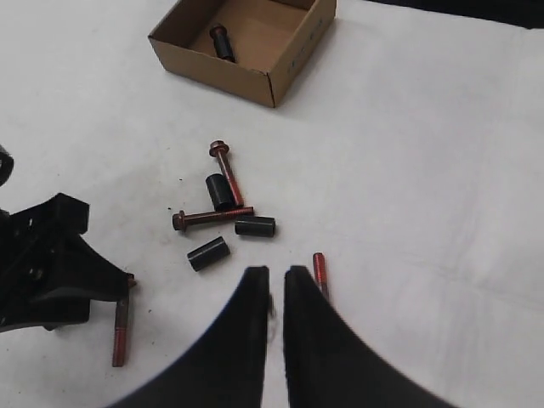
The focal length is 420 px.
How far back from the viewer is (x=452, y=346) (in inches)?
12.64

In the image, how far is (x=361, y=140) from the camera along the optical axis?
0.420 m

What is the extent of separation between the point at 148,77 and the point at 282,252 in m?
0.276

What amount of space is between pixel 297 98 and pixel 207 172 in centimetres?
12.9

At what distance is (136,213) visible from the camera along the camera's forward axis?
16.24 inches

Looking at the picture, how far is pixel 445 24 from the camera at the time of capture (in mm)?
477

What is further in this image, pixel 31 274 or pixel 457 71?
pixel 457 71

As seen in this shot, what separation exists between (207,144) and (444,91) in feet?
0.829

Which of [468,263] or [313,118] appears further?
[313,118]

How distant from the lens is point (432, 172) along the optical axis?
39.2cm

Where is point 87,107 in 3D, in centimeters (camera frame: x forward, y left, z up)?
(48.9, 21.5, 9.2)

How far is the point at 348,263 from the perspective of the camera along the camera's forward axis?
362 millimetres

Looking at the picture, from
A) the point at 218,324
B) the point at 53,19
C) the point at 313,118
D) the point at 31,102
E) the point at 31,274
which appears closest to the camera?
the point at 218,324

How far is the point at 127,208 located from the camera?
41.7 cm

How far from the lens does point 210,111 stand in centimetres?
46.3

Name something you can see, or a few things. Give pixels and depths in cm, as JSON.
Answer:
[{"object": "loose bolt", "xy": [319, 271], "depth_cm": 35.4}]

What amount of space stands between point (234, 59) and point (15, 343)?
356mm

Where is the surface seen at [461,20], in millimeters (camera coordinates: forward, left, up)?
(476, -216, 188)
